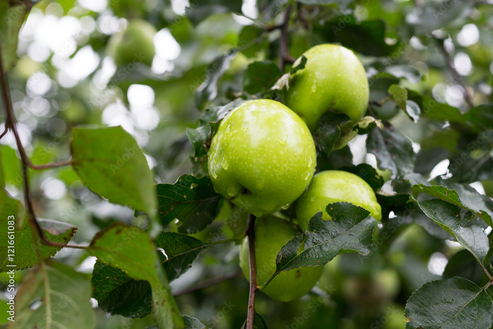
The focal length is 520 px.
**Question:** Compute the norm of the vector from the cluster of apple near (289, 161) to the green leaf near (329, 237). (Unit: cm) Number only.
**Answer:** 5.5

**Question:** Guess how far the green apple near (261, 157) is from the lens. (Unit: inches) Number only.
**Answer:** 12.1

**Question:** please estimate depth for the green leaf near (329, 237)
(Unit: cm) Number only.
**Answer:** 32.1

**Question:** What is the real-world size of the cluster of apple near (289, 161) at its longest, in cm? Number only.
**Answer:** 16.6

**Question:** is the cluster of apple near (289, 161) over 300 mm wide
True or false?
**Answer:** False

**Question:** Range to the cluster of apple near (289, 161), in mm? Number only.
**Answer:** 312

